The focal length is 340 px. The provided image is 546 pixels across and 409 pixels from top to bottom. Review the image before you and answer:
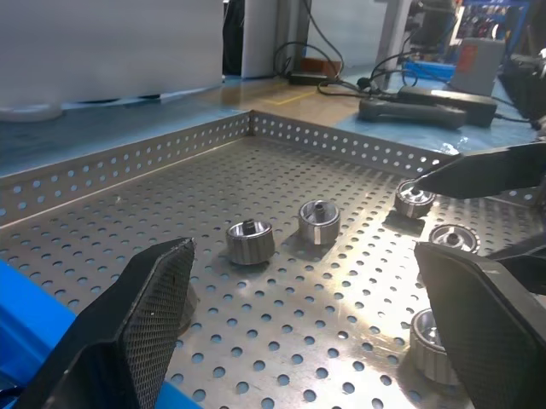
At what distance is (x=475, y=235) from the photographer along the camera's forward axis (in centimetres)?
24.9

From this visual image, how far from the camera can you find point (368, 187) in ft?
1.283

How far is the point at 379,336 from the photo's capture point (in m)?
0.198

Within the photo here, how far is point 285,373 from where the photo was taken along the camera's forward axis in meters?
0.172

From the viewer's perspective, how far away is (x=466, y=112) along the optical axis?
64.8 centimetres

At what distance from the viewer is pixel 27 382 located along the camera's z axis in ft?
0.424

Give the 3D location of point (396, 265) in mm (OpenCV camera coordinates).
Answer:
(96, 45, 261)

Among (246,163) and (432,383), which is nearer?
(432,383)

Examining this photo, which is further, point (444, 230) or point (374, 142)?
point (374, 142)

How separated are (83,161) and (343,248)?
249 mm

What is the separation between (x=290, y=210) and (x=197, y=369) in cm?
18.6

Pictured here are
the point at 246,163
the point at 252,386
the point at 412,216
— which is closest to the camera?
the point at 252,386

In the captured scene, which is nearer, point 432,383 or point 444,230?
point 432,383

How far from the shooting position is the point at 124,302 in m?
0.067

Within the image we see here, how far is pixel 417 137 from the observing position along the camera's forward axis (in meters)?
0.590

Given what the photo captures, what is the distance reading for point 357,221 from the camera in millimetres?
318

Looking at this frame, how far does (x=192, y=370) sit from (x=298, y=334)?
0.062m

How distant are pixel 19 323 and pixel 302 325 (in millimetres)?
139

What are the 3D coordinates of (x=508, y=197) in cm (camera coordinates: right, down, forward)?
(26.4, -1.3, 37.3)

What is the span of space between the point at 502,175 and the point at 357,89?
32.83 inches

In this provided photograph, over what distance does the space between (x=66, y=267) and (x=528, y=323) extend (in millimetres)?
257

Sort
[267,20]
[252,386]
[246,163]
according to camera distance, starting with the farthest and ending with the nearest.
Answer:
[267,20] > [246,163] > [252,386]

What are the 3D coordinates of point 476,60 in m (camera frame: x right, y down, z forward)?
(0.583, -0.427, 0.950)
